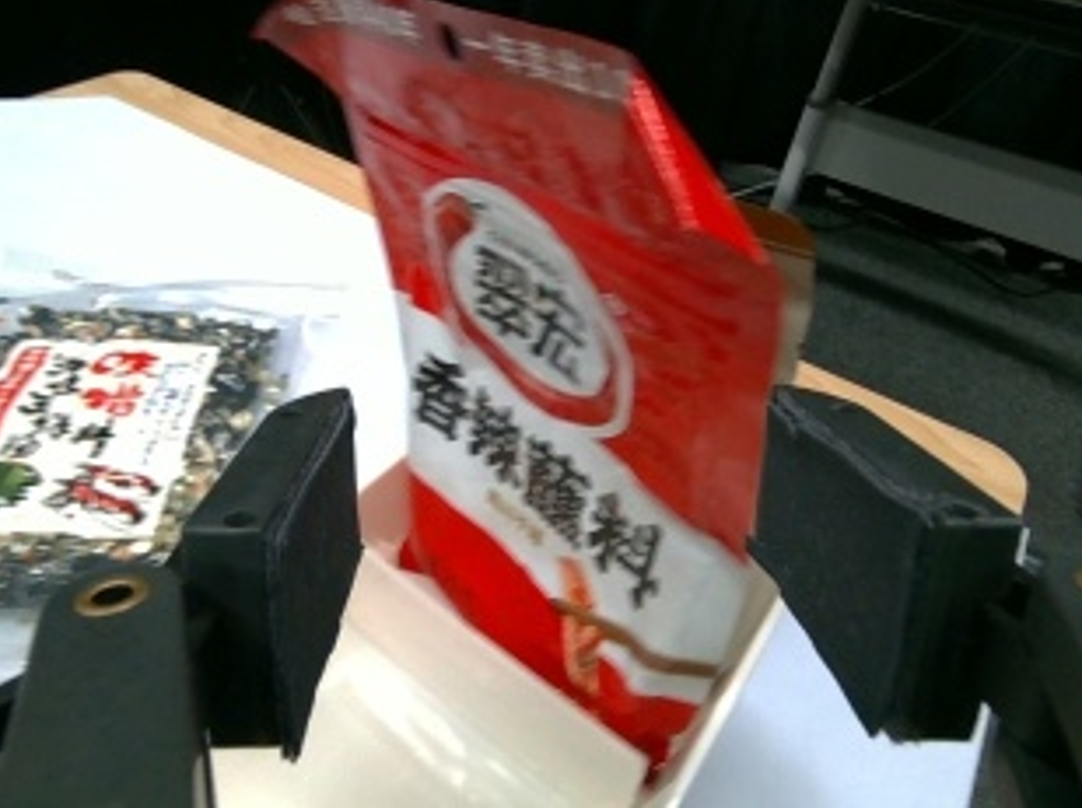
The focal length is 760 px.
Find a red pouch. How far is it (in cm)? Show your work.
Pixel: (583, 274)
Opposite edges: (478, 15), (682, 732)
Apparent size = √((682 − 478)² + (732 − 15)²) = 745 px
Actual size ≈ 17.4 cm
Depth = focal length × actual size / apparent size = 760 × 17.4 / 745 = 17.8 cm
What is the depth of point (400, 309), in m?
0.257
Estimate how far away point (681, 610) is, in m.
0.182
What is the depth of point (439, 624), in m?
0.260
